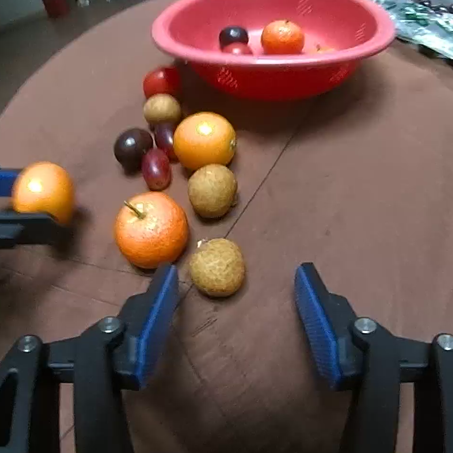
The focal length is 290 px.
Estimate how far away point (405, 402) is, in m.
0.09
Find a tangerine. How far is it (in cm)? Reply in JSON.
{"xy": [282, 36], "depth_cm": 21.8}
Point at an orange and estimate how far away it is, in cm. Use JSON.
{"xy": [150, 227], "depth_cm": 13.2}
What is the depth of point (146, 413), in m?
0.10
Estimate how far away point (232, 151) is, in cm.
16.5
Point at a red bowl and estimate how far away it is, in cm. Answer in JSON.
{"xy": [334, 17], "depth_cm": 23.2}
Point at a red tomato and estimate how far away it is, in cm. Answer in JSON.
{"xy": [163, 79], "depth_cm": 20.5}
